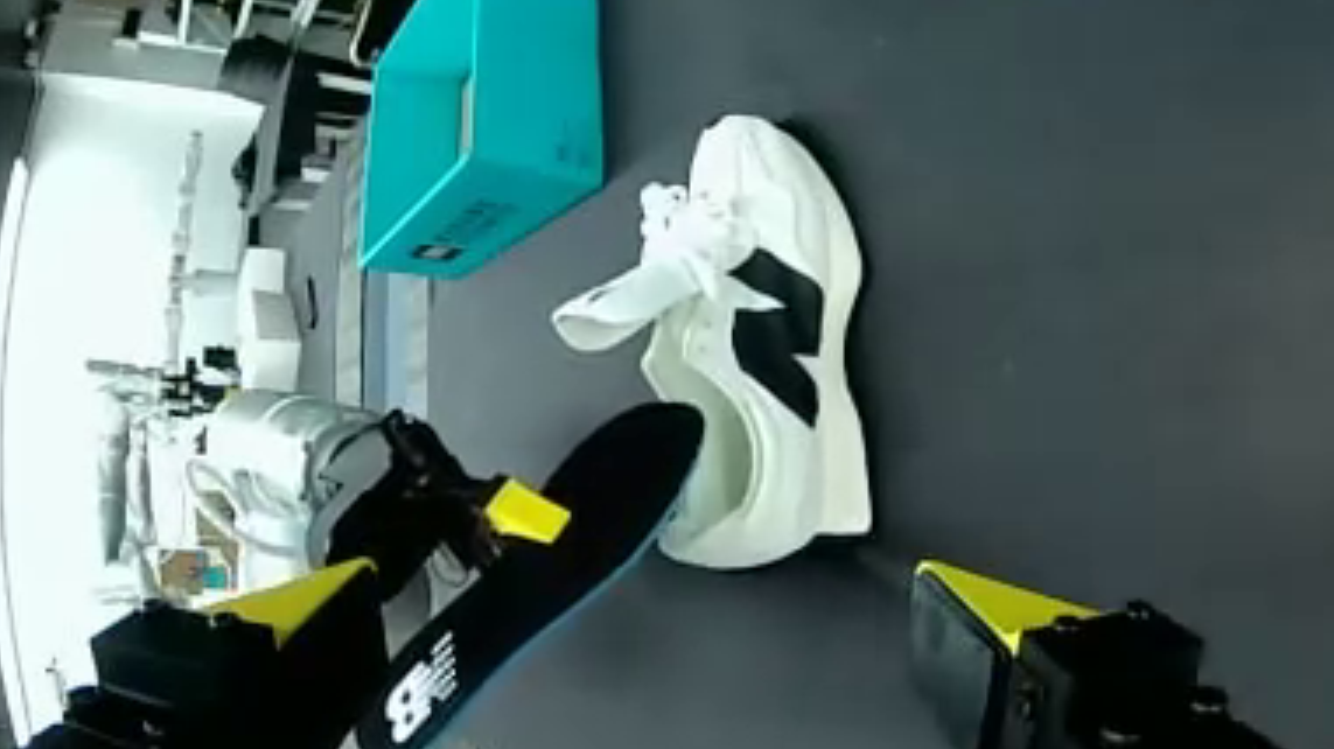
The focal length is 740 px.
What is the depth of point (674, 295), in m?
0.399
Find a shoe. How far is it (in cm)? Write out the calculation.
Position in the image: (740, 288)
Opposite edges: (661, 186), (827, 534)
Apparent size = sqrt((827 - 661)^2 + (534 - 186)^2) = 386 px
Actual size: about 23.8 cm
Depth = focal length * actual size / apparent size = 740 * 23.8 / 386 = 45.6 cm
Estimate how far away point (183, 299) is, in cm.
361.7
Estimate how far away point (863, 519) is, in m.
0.406
